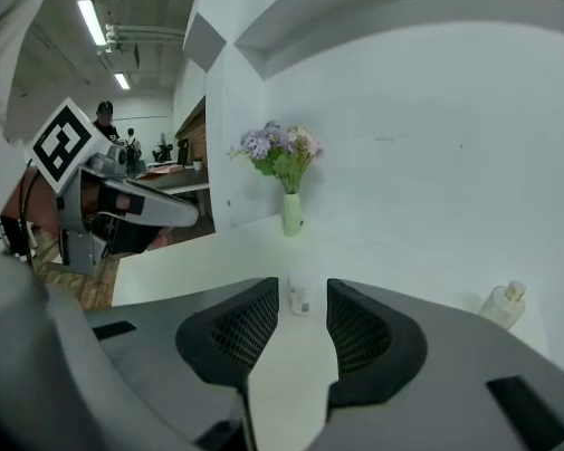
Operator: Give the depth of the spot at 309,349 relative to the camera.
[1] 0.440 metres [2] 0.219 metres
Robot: [2] 0.219 metres
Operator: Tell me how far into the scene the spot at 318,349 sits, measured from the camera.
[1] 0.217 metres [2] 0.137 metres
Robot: [1] 0.217 metres
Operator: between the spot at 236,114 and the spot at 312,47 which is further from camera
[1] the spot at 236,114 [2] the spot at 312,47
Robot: [1] the spot at 236,114
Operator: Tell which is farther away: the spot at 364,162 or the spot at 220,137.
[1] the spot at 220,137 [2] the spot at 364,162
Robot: [1] the spot at 220,137
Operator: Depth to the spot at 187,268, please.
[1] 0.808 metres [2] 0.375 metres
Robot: [2] 0.375 metres
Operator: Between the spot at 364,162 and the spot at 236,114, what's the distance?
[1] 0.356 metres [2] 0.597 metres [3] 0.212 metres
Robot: [2] 0.597 metres
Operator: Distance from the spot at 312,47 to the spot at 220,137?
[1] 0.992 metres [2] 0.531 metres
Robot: [2] 0.531 metres
